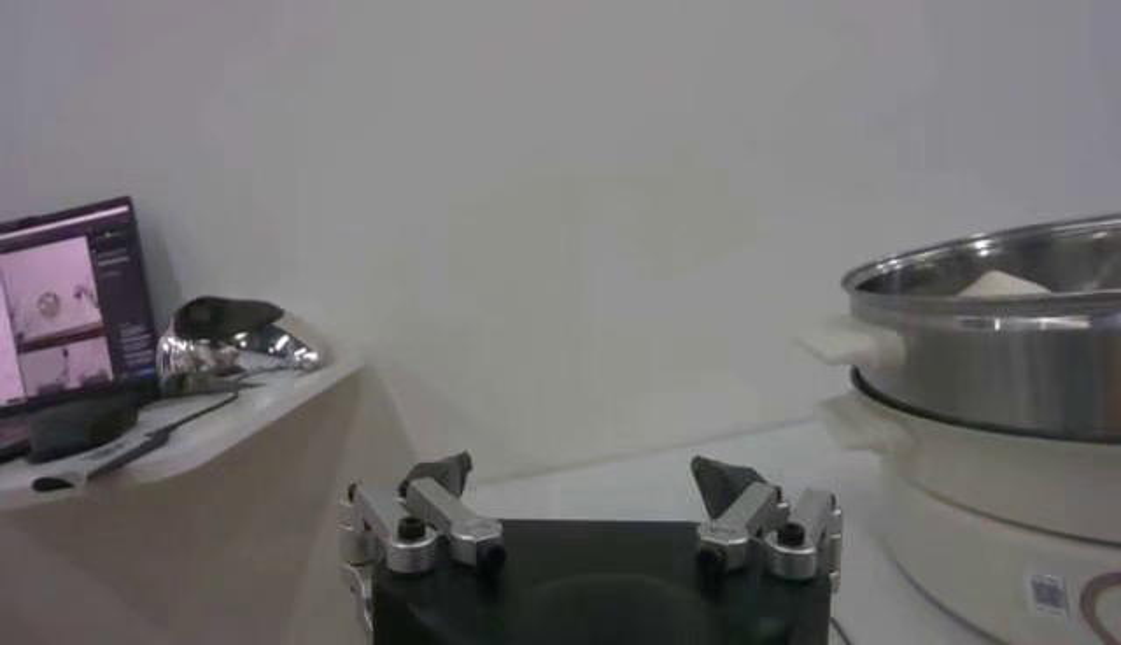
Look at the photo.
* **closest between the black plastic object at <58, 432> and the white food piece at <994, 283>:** white food piece
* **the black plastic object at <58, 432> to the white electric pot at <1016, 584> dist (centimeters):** 72.5
